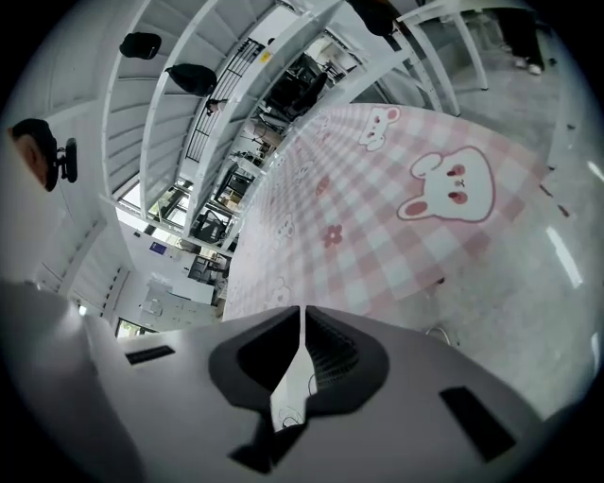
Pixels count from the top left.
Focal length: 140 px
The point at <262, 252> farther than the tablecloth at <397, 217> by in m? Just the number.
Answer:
0.25
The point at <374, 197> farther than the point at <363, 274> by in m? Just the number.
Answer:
0.02
